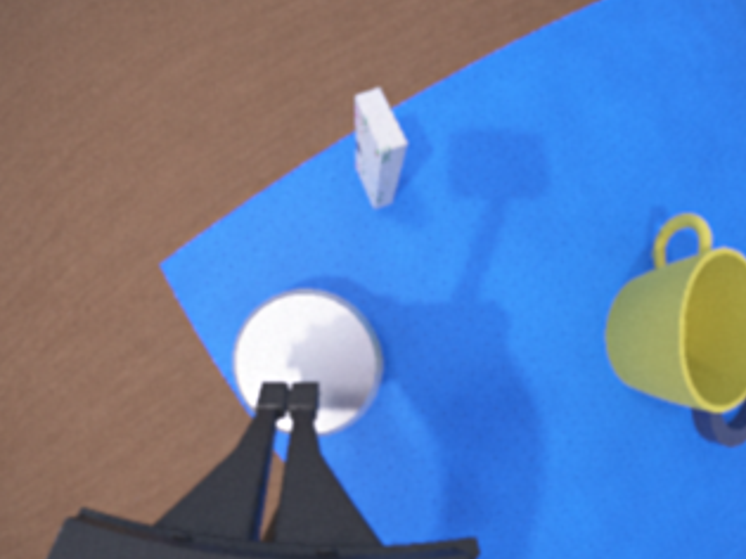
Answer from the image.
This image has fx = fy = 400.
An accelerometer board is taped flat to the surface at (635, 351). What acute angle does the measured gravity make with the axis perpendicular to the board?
Approximately 86 degrees.
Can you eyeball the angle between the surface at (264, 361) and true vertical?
Approximately 90 degrees.
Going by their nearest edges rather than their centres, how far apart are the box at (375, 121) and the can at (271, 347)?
Approximately 6.2 centimetres.
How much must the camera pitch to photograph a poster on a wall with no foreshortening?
Approximately 84 degrees.
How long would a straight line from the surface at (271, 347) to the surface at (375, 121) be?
Approximately 13.0 centimetres.
